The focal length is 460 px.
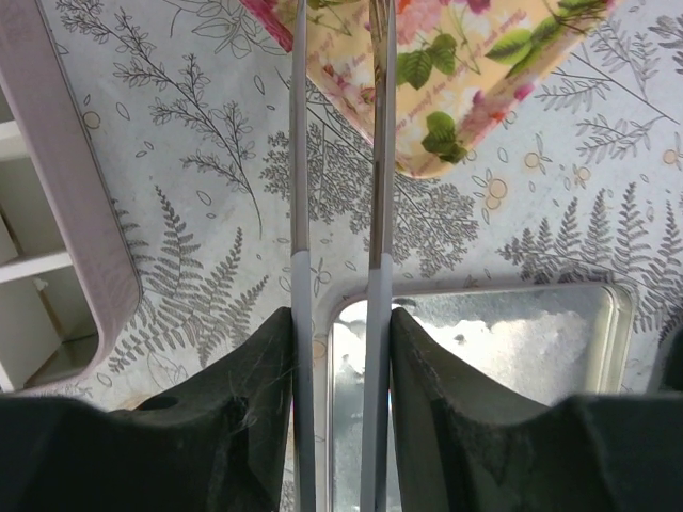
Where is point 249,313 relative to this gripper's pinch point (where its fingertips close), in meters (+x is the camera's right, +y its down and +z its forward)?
(-0.048, 0.010, 0.093)

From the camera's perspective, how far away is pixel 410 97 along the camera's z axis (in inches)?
8.90

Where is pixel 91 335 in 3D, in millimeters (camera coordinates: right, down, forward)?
(-123, 39, 226)

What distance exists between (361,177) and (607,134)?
0.464 ft

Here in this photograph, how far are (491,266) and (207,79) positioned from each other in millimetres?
177

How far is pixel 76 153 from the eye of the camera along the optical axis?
0.620ft

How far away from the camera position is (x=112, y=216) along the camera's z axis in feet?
0.691

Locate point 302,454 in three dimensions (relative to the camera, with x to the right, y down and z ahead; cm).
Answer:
(-1.1, 5.4, 12.3)

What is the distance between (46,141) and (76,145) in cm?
2.8

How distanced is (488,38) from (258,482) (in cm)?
22.2

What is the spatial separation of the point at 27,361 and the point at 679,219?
35.1cm

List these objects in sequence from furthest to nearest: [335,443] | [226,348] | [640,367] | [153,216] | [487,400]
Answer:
[640,367] > [335,443] > [226,348] > [153,216] > [487,400]

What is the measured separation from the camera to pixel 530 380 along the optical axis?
0.938 feet

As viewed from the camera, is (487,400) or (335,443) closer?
(487,400)

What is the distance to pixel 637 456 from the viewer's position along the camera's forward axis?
0.031m

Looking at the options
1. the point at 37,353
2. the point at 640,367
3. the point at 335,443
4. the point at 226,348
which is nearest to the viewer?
the point at 37,353

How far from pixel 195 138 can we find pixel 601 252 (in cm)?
23.6

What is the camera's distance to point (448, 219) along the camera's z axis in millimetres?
249

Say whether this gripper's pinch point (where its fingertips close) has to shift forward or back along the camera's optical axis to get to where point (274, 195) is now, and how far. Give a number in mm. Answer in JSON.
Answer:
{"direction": "forward", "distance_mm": 80}

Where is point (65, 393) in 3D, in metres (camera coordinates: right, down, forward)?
(-0.142, 0.071, 0.236)

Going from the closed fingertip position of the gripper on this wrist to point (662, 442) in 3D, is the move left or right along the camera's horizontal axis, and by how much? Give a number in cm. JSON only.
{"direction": "right", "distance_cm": 2.2}

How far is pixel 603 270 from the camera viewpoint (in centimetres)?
27.5

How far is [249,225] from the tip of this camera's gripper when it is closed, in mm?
100

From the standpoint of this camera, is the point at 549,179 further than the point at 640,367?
No

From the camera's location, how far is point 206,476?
0.187 ft

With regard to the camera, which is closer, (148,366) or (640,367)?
(148,366)

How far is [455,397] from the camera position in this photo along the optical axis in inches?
3.04
